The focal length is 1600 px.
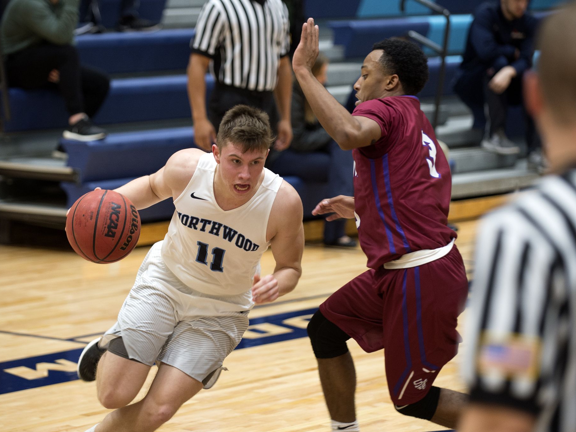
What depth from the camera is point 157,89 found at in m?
15.6

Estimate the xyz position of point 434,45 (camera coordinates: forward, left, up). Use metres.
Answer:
(16.42, -1.50, 1.74)

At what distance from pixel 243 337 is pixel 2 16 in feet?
20.1

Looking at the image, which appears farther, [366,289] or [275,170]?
[275,170]

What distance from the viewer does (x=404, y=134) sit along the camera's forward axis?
5622 millimetres

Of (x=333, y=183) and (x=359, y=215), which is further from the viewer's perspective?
(x=333, y=183)

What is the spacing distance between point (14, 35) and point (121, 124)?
235 cm

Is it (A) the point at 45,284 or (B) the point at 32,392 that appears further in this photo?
(A) the point at 45,284

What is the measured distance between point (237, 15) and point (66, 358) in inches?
145

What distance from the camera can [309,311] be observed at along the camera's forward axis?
10.6 metres

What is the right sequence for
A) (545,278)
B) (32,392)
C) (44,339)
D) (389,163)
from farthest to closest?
(44,339) > (32,392) > (389,163) > (545,278)

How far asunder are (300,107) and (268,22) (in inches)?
85.1

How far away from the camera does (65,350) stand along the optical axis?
29.1ft

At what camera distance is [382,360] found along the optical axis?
8829 millimetres

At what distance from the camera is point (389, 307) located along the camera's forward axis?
5.75m

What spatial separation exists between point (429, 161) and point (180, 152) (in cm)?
125

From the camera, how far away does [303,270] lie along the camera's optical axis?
1263 centimetres

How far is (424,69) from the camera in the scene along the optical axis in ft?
19.6

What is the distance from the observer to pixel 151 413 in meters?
5.83

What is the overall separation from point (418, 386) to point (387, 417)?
1.58 meters

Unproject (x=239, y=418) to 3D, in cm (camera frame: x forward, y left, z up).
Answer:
(709, 21, -90)

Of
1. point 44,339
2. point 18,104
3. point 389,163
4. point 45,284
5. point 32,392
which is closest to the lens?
point 389,163

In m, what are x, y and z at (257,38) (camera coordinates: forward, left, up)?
(11.59, 0.22, 1.28)
